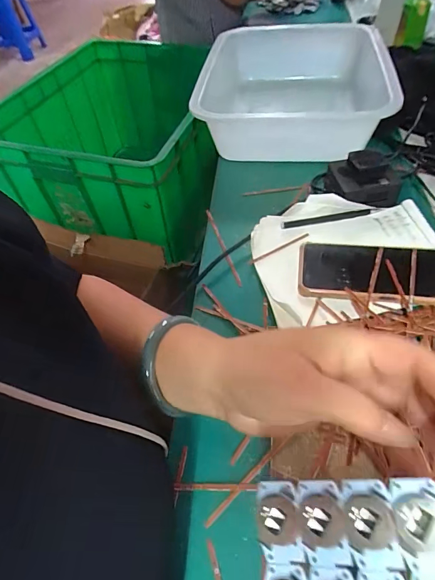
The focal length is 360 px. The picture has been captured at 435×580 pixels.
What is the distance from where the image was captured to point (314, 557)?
0.143 m

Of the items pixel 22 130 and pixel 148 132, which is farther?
pixel 148 132

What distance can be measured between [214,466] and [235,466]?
18 millimetres

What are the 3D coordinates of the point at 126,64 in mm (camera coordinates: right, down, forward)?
(-294, -726, 1172)

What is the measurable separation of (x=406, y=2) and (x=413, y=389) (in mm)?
826

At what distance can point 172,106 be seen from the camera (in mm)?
1217

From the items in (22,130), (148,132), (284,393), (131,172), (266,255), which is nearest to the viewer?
(284,393)

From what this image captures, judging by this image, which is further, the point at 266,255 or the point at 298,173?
the point at 298,173

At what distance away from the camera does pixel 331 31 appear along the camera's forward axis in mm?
687

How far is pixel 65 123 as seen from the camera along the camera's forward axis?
3.472ft

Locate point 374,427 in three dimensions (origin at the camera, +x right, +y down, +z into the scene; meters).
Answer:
(0.076, 0.067, 0.177)

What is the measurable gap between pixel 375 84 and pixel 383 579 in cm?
82.0

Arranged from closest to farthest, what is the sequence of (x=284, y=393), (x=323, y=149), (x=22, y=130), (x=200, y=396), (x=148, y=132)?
(x=284, y=393), (x=200, y=396), (x=323, y=149), (x=22, y=130), (x=148, y=132)

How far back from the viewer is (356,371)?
19.3 cm

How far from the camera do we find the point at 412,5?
0.710 m

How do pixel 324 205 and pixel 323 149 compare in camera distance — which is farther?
pixel 323 149

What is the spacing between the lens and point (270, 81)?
76.3 centimetres

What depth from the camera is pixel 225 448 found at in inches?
12.08

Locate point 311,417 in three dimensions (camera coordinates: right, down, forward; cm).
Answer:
(4.8, 6.4, 18.3)

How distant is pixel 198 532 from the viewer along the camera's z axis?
0.276m

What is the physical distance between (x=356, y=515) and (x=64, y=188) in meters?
0.816

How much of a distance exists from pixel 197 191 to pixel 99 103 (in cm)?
56.8

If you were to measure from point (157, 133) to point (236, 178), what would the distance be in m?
0.838
